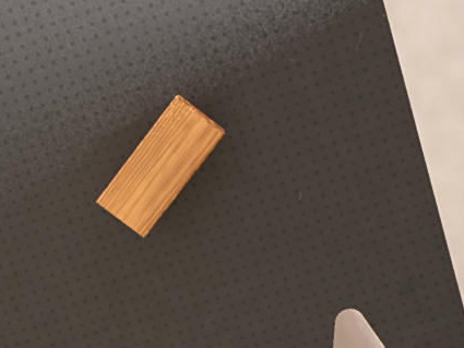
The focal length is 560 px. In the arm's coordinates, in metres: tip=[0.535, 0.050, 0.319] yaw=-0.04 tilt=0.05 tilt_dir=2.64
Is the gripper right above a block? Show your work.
Block: pixel (161, 166)
Where the gripper would land: (187, 157)
Error right in the image ~ -0.017 m
Error up in the image ~ -0.006 m
Image right, in the arm's axes = (cos(yaw), sin(yaw)) = (cos(-0.04), sin(-0.04)) = (0.999, -0.040)
Image up, in the arm's axes = (-sin(yaw), cos(yaw)) = (0.040, 0.999)
Move = error right * image right + error up * image up = -0.017 * (0.999, -0.040) + (-0.006) * (0.040, 0.999) = (-0.017, -0.005) m
Target = tip + move = (0.535, 0.050) + (-0.017, -0.005) = (0.518, 0.045) m
Length of the move = sqrt((-0.017)**2 + (-0.005)**2) = 0.018 m
Lined up (within 0.02 m)? 0.018 < 0.02, so yes
